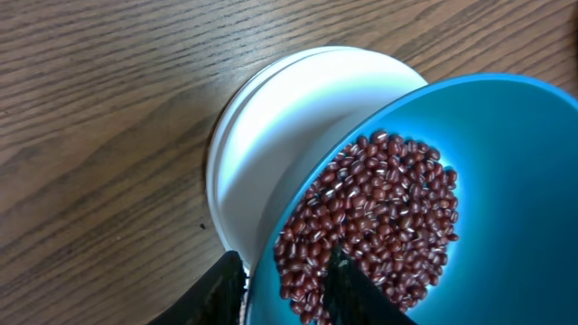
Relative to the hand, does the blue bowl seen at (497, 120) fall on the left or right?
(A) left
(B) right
B

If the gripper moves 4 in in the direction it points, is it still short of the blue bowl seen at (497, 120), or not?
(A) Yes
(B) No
B

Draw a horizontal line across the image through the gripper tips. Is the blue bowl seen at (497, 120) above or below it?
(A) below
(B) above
B

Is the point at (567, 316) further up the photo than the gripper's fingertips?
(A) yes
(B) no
B

